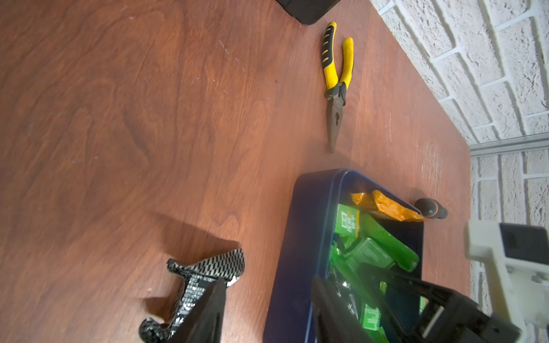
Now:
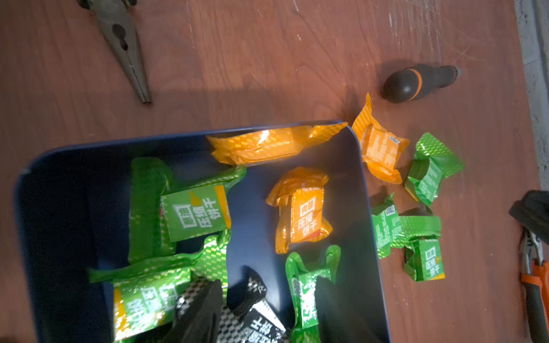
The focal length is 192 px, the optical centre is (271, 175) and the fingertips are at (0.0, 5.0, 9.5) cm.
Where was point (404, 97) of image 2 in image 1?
[427, 214]
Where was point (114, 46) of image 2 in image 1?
[331, 121]
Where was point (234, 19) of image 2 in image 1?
[368, 132]
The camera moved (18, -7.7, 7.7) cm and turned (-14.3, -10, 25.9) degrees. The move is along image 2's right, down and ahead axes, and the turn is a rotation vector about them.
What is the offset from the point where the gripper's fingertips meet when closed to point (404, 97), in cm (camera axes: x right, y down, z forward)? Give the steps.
In image 1: (427, 214)
Lens distortion: small
Corrected for the turn = (427, 214) rotated by (14.3, 10, -25.9) degrees = (488, 73)
Parallax in x = 488 - 404 = 84 px
Pixels from centre = 488 - 271 = 217 px
Depth = (focal length * move right - pixels from centre * move ahead) / parallax = (192 * 18 - 217 * 7.7) / 84 = (3456 - 1670.9) / 84 = 1785.1 / 84 = 21.3 cm
Right of the camera ≈ 14.9 cm
Down from the camera ≈ -8.1 cm
Offset = (right, down, depth) - fingertips = (14.9, -8.1, 21.3) - (0.0, 5.0, 9.5) = (14.9, -13.1, 11.8) cm
Would the fingertips close on that exact spot? no
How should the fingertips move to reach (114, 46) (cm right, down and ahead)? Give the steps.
In image 1: (331, 121)
Lens distortion: small
Corrected for the turn = (331, 121) rotated by (14.3, 10, -25.9) degrees = (331, 25)
Parallax in x = 331 - 114 = 217 px
Pixels from centre = 331 - 271 = 60 px
Depth = (focal length * move right - pixels from centre * move ahead) / parallax = (192 * 18 - 60 * 7.7) / 217 = (3456 - 462) / 217 = 2994 / 217 = 13.8 cm
Right of the camera ≈ -11.3 cm
Down from the camera ≈ -8.7 cm
Offset = (right, down, depth) - fingertips = (-11.3, -8.7, 13.8) - (0.0, 5.0, 9.5) = (-11.3, -13.7, 4.3) cm
Would the fingertips close on that exact spot? no
